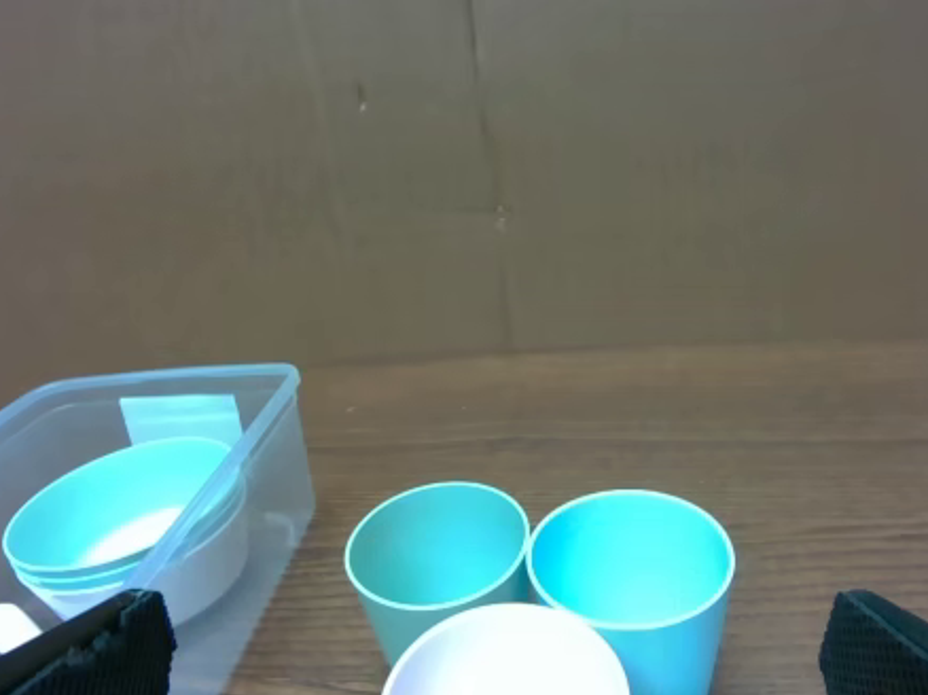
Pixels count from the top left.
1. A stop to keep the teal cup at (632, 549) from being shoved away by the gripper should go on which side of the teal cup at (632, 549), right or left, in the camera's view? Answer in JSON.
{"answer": "right"}
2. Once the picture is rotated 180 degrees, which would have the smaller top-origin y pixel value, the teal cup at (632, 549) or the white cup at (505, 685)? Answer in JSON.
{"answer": "the white cup"}
